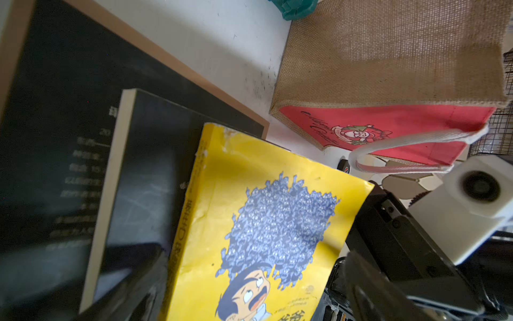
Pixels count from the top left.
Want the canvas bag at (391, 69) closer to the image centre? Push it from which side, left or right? right
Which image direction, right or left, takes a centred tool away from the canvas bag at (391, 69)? left
